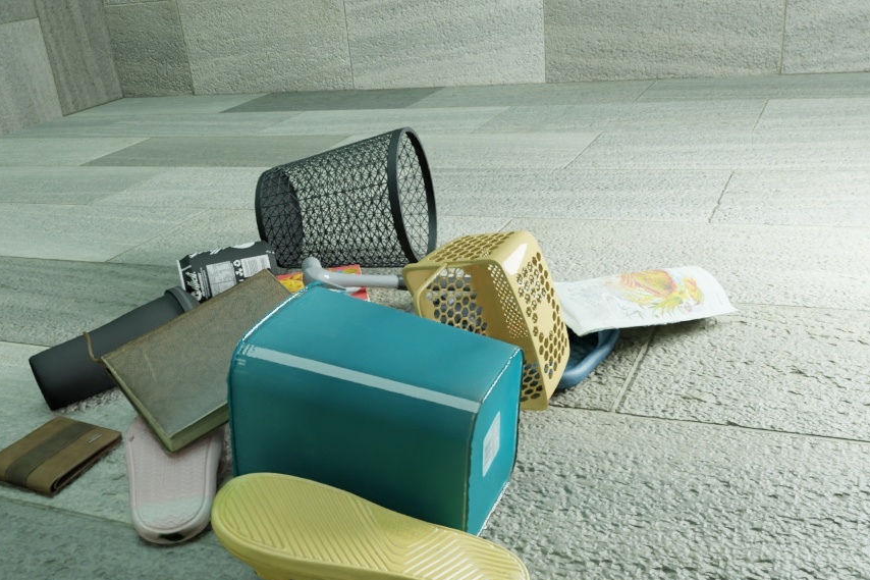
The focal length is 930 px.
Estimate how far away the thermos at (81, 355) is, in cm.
119.2
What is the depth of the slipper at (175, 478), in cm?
95.6
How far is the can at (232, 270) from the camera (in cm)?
144.1
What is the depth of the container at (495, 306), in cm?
98.4
